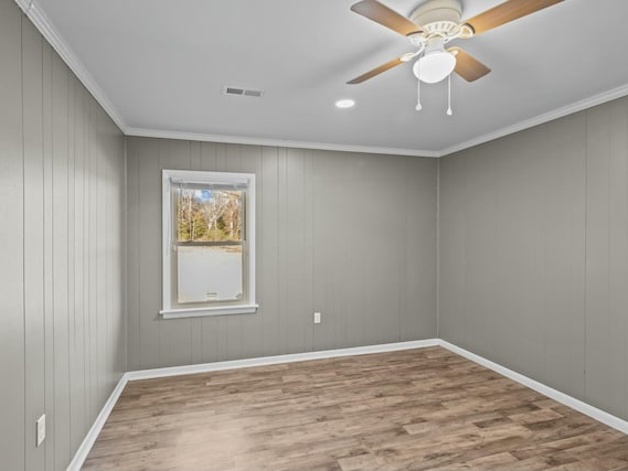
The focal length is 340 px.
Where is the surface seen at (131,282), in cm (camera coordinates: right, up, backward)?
(-185, -48, -339)

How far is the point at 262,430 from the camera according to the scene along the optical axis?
2.51 meters

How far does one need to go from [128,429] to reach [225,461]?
2.85 ft

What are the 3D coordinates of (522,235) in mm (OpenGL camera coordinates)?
(2014, 1, -3417)

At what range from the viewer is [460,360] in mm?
3988

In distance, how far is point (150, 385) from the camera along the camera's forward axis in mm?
3227

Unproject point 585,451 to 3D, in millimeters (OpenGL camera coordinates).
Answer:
(1802, -1440, -2365)

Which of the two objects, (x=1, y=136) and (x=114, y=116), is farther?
(x=114, y=116)

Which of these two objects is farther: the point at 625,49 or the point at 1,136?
the point at 625,49

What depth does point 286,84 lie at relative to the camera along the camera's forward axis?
2.42 m

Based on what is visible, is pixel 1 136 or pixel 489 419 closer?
pixel 1 136

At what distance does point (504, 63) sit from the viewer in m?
2.19

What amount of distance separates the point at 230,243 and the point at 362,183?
1748 mm

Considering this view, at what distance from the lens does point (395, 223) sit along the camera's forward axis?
14.3 feet

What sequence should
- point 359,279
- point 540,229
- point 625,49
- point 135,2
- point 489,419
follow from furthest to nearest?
point 359,279
point 540,229
point 489,419
point 625,49
point 135,2

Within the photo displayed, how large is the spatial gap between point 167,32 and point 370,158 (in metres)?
2.89

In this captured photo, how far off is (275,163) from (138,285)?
6.35 feet

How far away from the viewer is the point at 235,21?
1682 millimetres

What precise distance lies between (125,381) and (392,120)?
141 inches

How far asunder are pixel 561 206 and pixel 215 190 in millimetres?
3270

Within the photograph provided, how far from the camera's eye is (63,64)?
190 centimetres

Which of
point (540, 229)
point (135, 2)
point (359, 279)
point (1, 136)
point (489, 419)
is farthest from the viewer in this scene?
point (359, 279)

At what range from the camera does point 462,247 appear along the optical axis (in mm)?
4134
